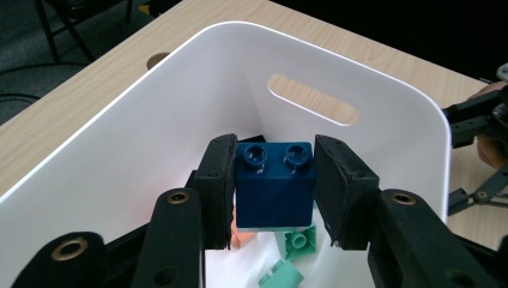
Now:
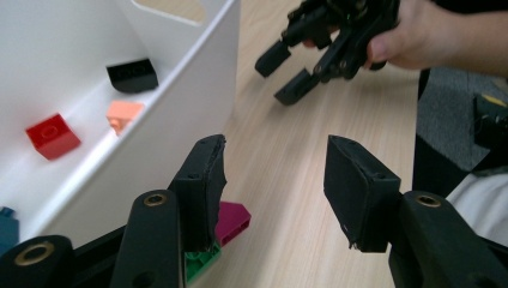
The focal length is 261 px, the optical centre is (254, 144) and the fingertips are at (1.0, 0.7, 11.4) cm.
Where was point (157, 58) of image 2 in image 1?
[272, 135]
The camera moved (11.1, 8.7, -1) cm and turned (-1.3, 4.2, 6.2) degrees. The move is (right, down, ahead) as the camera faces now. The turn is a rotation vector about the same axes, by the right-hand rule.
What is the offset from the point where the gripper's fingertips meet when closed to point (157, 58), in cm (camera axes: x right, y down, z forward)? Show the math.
In image 1: (272, 135)
Lens distortion: small
With the camera's turn undone = (272, 135) rotated by (1.3, -4.2, -6.2) degrees = (251, 128)
Disparity in x = 251 - 157 = 94 px
Pixels from centre = 251 - 254 = -3 px
Depth = (focal length * move right - pixels from centre * move ahead) / disparity = (261 * 11.1 - (-3) * (-1)) / 94 = (2897.1 - 3) / 94 = 2894.1 / 94 = 30.8 cm
Right of the camera = (x - centre x) * depth / focal length = (157 - 254) * 30.8 / 261 = -11.4 cm
Down from the camera = (y - centre y) * depth / focal length = (58 - 144) * 30.8 / 261 = -10.1 cm
Offset = (right, down, depth) - fingertips = (-11.4, -10.1, 30.8) - (1.0, 0.7, 11.4) = (-12.4, -10.8, 19.4) cm
Is that point where the fingertips would close? no
